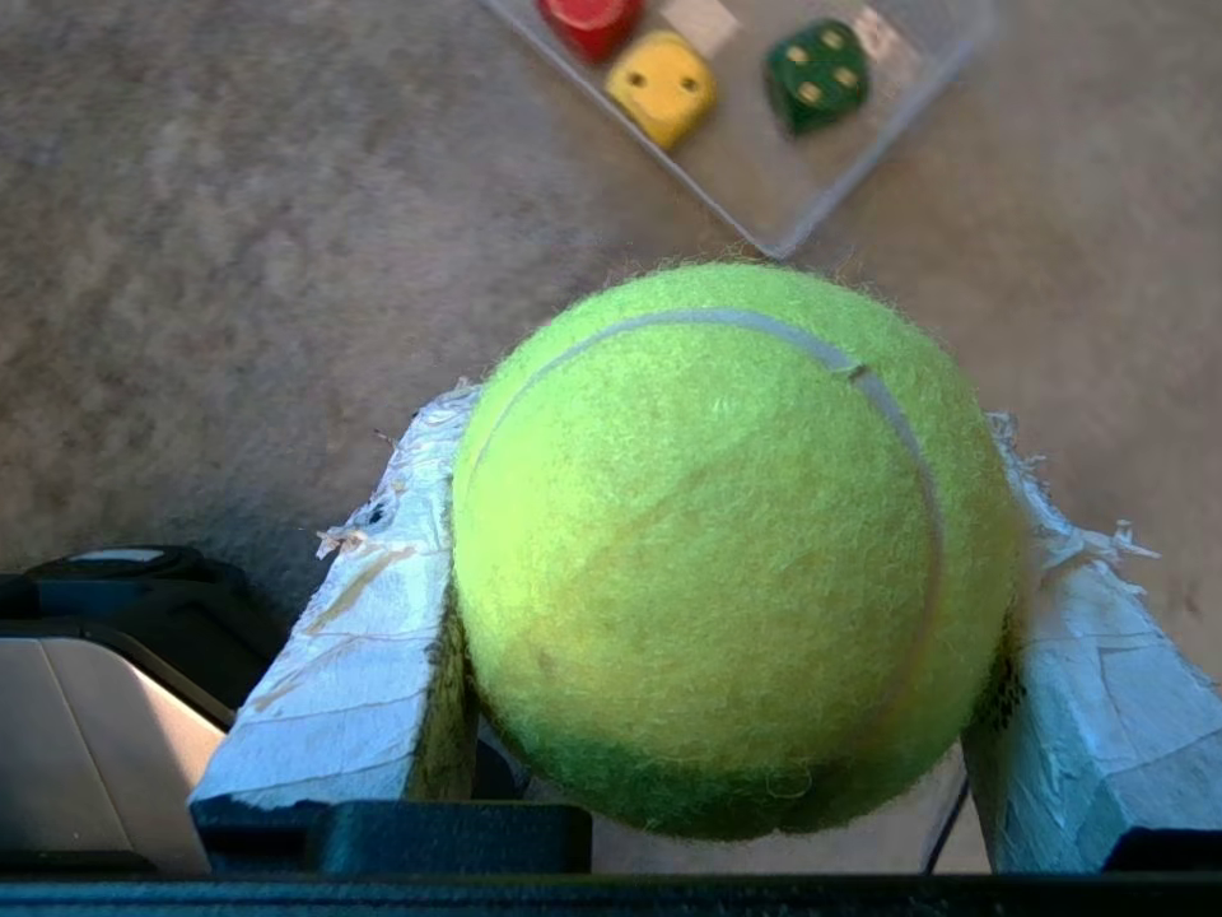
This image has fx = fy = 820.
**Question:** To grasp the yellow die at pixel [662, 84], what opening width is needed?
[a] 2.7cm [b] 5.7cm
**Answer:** [b] 5.7cm

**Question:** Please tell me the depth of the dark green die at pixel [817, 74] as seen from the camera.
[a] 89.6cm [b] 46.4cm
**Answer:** [b] 46.4cm

